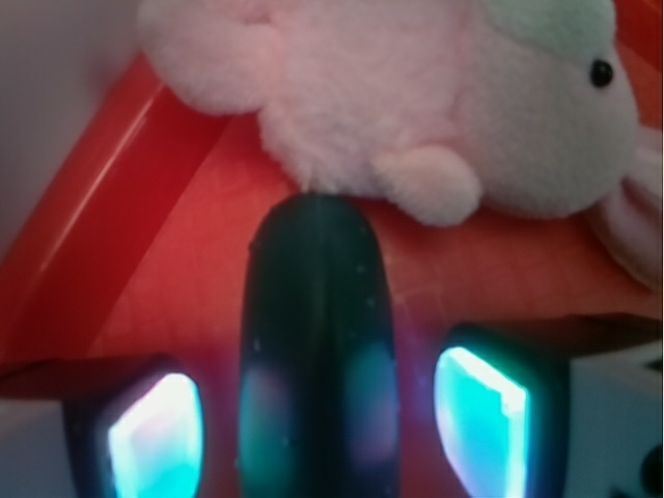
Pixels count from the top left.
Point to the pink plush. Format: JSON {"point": [415, 93]}
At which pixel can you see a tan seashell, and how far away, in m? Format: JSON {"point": null, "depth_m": null}
